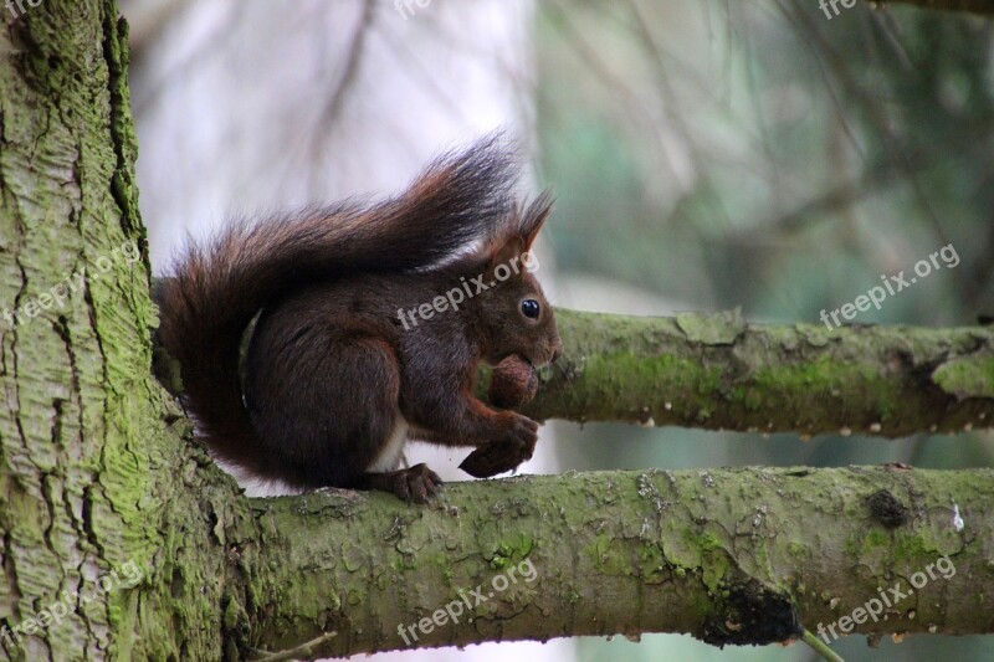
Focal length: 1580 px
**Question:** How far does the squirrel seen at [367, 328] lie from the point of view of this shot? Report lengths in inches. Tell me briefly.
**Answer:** Somewhere near 37.9 in.

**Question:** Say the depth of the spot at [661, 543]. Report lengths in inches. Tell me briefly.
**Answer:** Roughly 33.4 in.

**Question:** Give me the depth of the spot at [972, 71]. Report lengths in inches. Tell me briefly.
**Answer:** Roughly 46.7 in from the viewpoint.

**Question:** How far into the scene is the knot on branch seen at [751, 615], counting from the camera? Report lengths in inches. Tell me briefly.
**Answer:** About 33.1 in.

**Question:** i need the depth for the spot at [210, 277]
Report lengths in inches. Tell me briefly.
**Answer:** Depth: 36.6 in.

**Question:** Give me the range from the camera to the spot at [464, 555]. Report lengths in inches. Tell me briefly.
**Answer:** 32.8 in, roughly.

